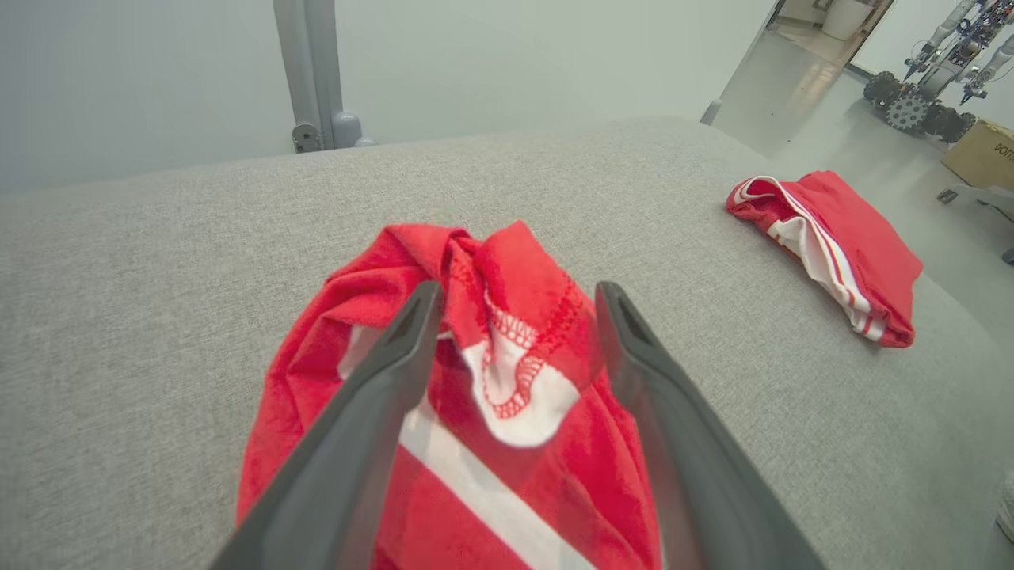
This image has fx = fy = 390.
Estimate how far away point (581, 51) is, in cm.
70.9
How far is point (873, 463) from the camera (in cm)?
21.9
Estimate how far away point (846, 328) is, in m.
0.290
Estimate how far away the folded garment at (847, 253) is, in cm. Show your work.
True size ≈ 15.1 cm
Edges: (766, 176), (912, 315)
Size in pixels = √((912 − 766)² + (315 − 176)²) = 202 px
Distance = focal length × true size / size in pixels = 390 × 15.1 / 202 = 29.2 cm
